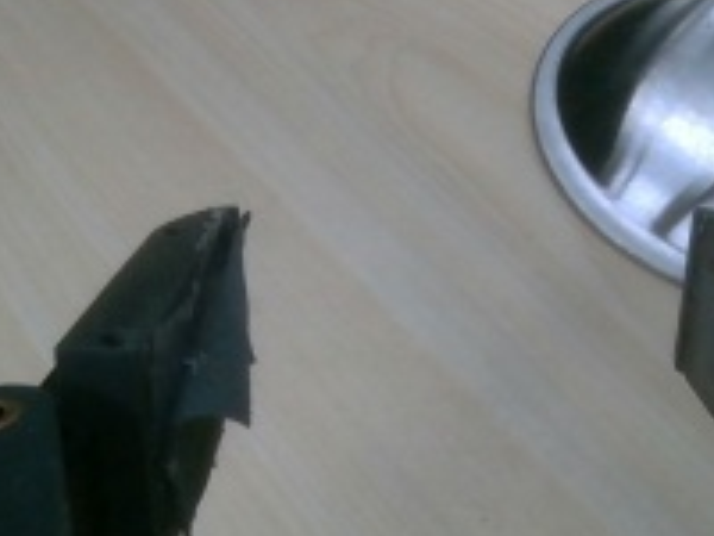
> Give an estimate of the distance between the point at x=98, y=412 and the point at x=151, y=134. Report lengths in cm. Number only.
20.4
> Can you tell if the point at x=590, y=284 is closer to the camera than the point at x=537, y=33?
yes
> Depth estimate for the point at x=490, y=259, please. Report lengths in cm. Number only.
21.9
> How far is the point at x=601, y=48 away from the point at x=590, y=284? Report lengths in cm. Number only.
9.0
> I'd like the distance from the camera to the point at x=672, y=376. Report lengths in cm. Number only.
19.5
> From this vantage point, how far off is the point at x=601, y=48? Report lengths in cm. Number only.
25.3
